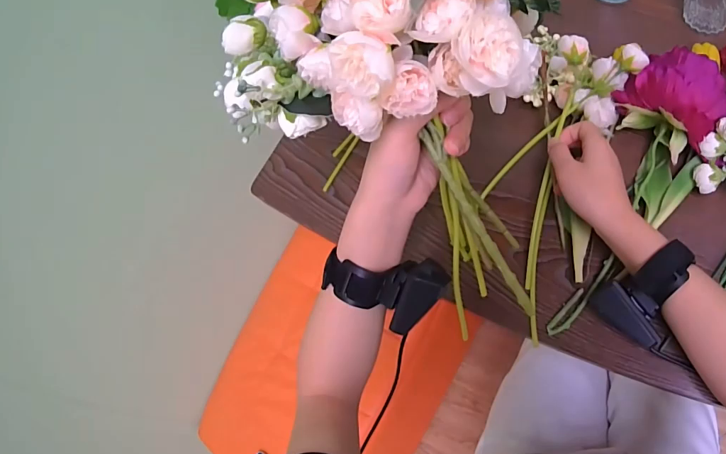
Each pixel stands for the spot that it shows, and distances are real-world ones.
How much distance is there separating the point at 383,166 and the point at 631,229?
0.20m

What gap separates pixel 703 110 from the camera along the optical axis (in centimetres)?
30.2

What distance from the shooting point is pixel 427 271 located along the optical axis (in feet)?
1.10

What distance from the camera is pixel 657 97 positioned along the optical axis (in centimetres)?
33.3

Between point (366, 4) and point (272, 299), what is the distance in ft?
2.69

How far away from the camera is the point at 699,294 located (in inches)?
10.16

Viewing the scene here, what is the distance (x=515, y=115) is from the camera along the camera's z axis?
18.01 inches

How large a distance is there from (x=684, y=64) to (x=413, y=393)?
0.84 m

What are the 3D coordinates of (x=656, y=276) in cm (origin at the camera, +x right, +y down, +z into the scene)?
(21.9, 4.5, 27.7)

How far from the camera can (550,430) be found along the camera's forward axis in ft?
1.63

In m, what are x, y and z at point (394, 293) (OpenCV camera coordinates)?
(0.024, 0.053, 0.350)

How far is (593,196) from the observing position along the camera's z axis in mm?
323

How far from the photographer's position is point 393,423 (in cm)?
92.5

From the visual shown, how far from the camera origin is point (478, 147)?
1.564 feet

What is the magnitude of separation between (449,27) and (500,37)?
0.03 metres

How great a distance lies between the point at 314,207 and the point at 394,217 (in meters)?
0.28

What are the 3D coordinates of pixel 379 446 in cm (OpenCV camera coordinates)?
(0.9, 49.5, 90.0)

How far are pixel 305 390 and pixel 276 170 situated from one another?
0.34 meters
